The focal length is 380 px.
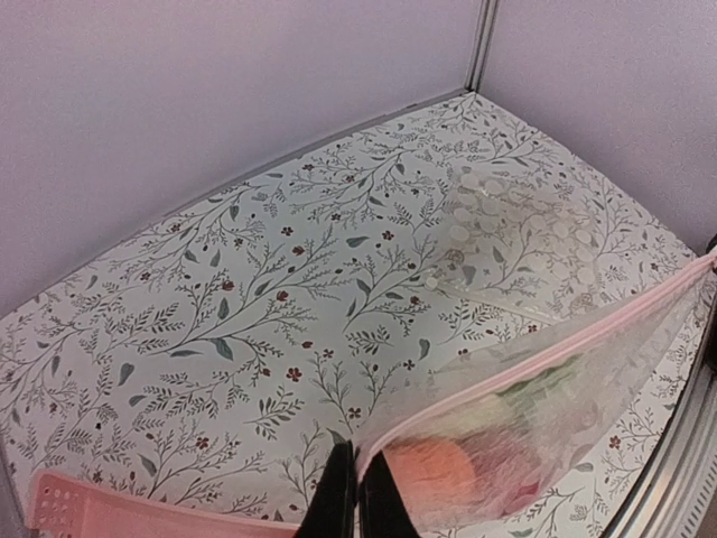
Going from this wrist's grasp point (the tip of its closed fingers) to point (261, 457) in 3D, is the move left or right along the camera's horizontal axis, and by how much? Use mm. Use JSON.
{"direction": "left", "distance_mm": 96}

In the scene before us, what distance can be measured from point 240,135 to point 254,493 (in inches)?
19.86

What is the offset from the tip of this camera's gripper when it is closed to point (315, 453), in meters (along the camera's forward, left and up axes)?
(0.264, 0.041, -0.141)

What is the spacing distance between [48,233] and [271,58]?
16.61 inches

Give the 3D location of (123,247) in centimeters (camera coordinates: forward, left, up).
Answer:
(50.9, 35.1, 2.6)

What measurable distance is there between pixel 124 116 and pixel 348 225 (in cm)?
35.2

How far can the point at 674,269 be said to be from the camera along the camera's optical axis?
0.524 m

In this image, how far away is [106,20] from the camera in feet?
1.050

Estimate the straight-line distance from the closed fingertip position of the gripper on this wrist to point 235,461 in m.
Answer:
0.319

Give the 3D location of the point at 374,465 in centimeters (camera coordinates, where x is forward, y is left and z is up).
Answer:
(7.9, -0.5, -4.6)

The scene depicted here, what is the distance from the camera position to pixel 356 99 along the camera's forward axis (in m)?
0.680

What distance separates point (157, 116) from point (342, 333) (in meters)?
0.384

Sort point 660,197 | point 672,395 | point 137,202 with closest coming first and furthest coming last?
point 672,395 < point 137,202 < point 660,197

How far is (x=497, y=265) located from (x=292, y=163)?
0.372 m

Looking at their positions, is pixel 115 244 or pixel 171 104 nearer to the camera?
pixel 171 104

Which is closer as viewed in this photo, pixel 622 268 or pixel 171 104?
pixel 171 104

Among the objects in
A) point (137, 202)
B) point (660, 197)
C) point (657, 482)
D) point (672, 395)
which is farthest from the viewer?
point (660, 197)

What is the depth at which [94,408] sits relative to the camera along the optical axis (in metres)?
0.361

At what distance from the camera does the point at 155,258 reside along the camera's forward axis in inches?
19.65

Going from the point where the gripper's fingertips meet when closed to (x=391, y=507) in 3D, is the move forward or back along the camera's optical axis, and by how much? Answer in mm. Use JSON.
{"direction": "back", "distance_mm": 30}

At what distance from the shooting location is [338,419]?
1.249 feet

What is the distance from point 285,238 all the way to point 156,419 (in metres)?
0.294

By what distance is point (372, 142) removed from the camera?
2.215 ft

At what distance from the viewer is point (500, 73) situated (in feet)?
2.661

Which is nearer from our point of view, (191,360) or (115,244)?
(191,360)

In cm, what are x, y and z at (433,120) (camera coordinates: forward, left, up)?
(73.7, -16.1, 29.5)

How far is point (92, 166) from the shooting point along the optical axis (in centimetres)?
42.7
